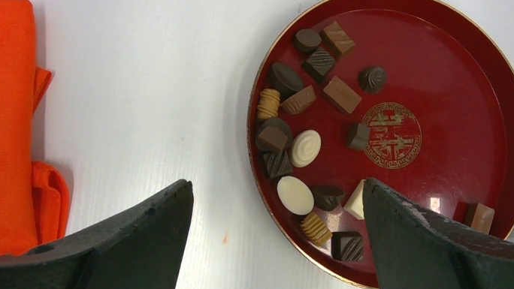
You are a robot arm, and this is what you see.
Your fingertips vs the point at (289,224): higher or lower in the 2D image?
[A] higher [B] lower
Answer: A
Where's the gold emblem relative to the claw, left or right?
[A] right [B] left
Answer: A
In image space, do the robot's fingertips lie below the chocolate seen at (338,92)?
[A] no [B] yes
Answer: B
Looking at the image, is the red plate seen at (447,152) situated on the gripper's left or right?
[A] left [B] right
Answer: B
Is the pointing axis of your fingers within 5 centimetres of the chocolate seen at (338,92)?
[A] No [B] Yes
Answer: A
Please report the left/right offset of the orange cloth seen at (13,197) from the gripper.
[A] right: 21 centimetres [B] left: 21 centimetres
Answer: B
